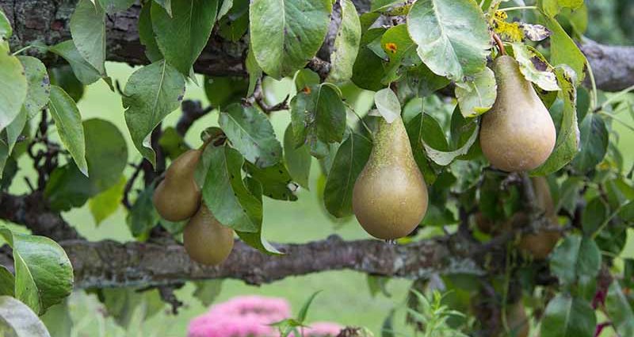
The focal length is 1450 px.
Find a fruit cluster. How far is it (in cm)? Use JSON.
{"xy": [192, 208], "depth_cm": 150.3}
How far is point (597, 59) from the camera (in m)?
1.905
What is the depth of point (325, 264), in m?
1.910
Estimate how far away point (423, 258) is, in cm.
200.3
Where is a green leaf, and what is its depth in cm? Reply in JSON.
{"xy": [566, 125], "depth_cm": 131.9}
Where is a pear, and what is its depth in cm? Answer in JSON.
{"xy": [390, 185], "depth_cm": 127.3}
